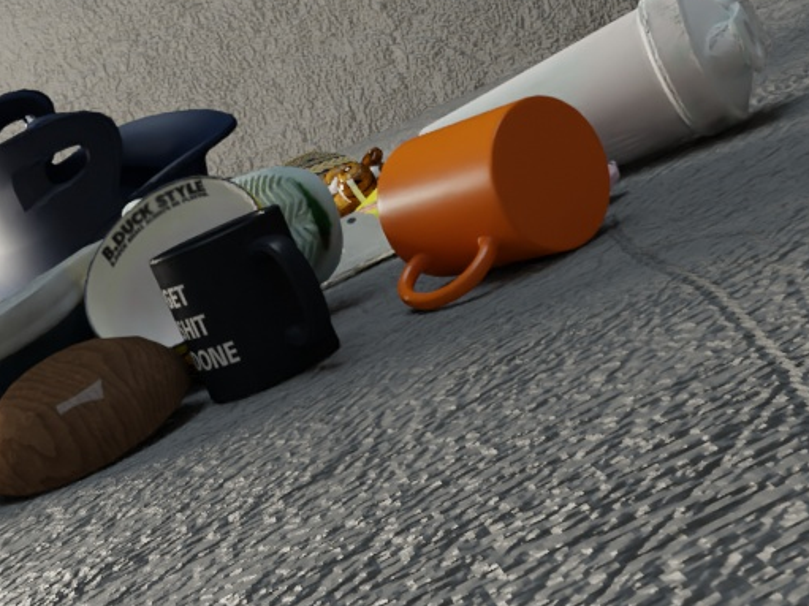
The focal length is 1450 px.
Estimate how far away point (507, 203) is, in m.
0.696
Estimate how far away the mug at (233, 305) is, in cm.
71.4
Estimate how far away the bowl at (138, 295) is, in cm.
83.1
